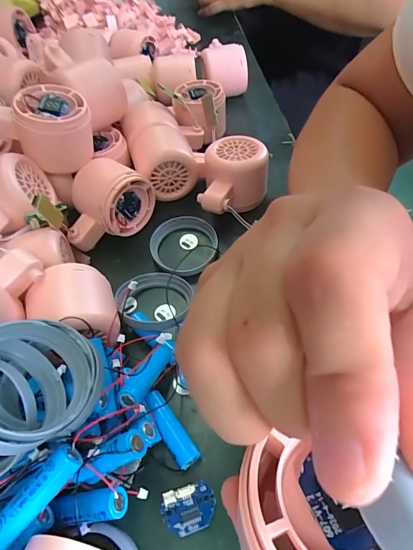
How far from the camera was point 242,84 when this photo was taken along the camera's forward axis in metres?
0.47

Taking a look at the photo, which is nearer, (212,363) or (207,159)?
(212,363)

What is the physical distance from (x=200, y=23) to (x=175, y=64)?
27.8 cm

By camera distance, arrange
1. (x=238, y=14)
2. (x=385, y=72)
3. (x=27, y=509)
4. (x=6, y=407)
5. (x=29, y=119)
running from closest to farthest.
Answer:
(x=27, y=509) → (x=6, y=407) → (x=385, y=72) → (x=29, y=119) → (x=238, y=14)

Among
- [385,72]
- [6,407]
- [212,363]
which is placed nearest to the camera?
[212,363]

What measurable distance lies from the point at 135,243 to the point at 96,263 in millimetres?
41

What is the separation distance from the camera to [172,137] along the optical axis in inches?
13.40

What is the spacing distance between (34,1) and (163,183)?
18.66 inches

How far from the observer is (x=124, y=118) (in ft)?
1.20

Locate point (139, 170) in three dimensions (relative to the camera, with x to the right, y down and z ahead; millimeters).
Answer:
(-61, -96, 328)

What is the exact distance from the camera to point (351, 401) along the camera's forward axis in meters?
0.06

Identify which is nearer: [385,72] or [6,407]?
[6,407]

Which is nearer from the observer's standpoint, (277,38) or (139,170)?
(139,170)

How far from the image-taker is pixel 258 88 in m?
0.48

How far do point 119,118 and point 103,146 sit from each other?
35 mm

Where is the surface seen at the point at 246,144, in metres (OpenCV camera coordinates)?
(0.037, -0.120, 0.328)

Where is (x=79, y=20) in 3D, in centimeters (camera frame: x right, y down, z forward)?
(-20.3, -40.9, 57.3)

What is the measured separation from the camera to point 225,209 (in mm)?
310

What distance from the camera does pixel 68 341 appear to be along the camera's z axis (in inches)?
7.75

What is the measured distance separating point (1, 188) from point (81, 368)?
157mm

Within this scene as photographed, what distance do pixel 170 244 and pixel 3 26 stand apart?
0.36m

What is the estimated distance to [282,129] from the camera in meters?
0.43

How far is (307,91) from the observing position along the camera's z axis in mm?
694
